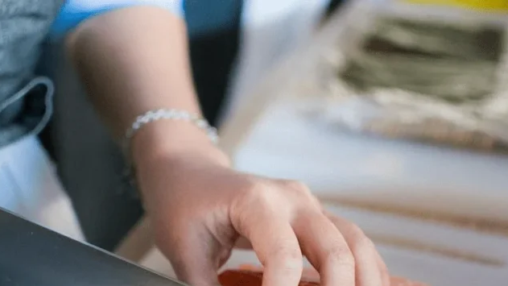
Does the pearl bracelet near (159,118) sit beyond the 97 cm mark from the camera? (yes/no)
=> no
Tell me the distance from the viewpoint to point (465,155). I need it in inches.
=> approximately 29.8 in
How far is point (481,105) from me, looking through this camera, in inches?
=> approximately 31.0 in
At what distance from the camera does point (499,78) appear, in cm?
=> approximately 83.8 cm
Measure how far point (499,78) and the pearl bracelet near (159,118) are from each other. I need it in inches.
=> approximately 12.3 in
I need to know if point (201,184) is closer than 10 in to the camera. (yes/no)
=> no
